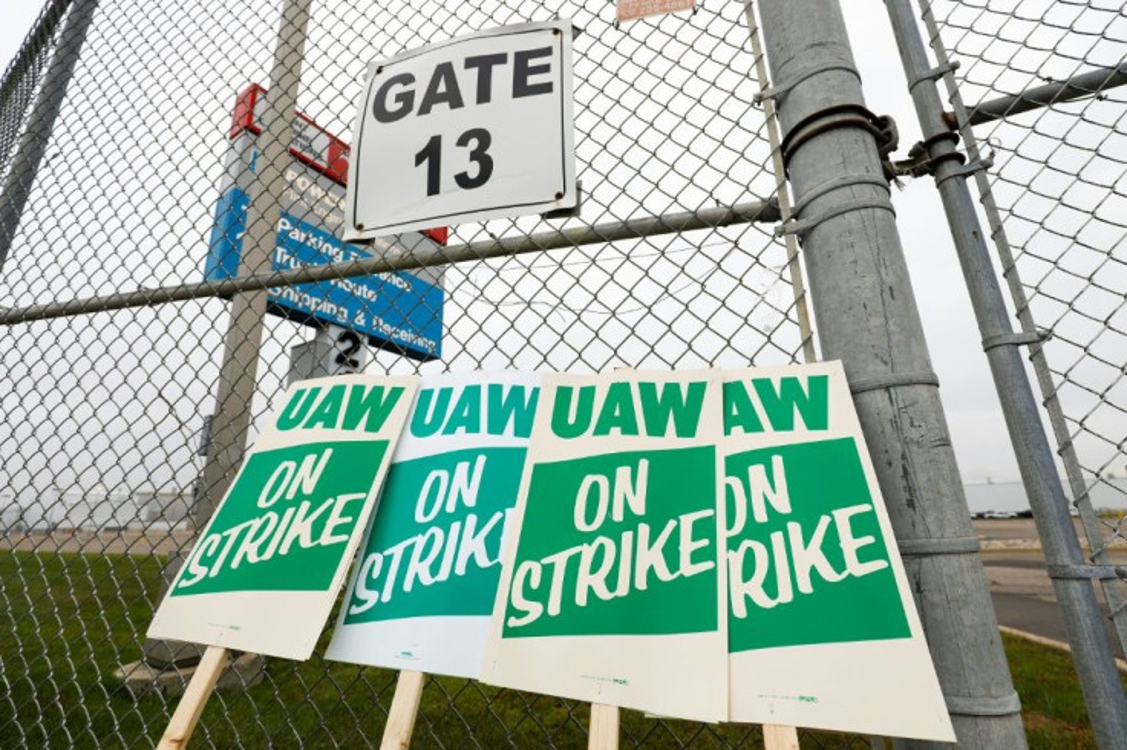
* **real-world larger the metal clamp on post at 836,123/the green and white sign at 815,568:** the green and white sign
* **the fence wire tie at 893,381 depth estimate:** 40.2 inches
